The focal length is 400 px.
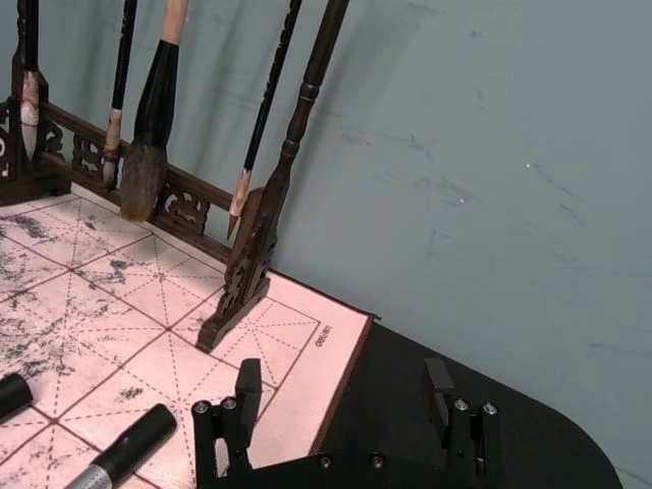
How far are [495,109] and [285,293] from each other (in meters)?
0.253

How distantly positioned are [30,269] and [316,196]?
250mm

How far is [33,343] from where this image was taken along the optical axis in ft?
0.850

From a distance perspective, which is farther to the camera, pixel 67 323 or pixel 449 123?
pixel 449 123

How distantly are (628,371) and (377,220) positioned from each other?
0.278 metres

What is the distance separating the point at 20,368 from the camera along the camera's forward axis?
24.3 centimetres

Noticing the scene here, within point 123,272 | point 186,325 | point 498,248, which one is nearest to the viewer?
point 186,325

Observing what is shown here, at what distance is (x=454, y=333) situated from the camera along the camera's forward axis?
0.409m

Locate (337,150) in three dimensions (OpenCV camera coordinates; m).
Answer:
(0.013, -0.090, 0.381)

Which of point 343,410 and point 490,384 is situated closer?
point 343,410

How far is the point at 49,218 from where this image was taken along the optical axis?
37.7 centimetres

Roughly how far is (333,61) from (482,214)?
0.631 feet

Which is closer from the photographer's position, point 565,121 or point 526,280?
point 565,121

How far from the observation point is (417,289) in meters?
0.405

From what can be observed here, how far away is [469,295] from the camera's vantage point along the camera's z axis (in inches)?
15.46

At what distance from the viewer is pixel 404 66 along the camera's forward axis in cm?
34.2

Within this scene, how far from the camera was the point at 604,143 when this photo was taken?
0.319 m

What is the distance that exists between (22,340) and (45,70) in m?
0.339

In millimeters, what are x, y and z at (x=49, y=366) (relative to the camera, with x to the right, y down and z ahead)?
(-173, 76, 250)

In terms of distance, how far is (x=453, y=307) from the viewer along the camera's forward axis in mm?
400

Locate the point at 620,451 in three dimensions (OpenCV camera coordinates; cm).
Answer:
(30.5, 21.3, 40.9)

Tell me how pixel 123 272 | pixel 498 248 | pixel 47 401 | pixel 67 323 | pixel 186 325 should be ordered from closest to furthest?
pixel 47 401 → pixel 67 323 → pixel 186 325 → pixel 123 272 → pixel 498 248

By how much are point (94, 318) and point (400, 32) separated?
1.090 feet
